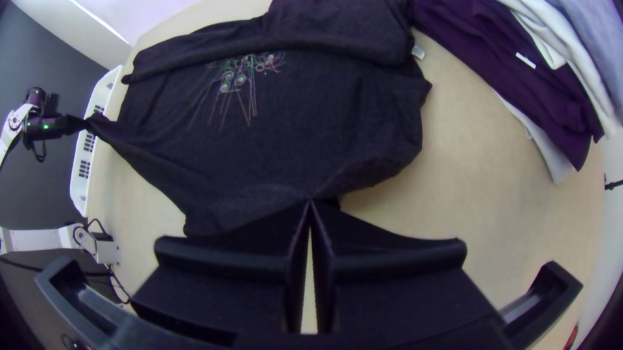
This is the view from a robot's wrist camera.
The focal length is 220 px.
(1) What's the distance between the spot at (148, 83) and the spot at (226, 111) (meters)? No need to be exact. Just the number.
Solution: 0.31
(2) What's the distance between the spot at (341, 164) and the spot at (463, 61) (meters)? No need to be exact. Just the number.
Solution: 0.20
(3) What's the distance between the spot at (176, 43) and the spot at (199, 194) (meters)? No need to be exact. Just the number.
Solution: 0.35
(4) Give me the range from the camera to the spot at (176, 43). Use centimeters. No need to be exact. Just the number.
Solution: 39
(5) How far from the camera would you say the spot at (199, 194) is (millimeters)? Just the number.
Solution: 274
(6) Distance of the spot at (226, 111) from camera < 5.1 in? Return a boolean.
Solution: false
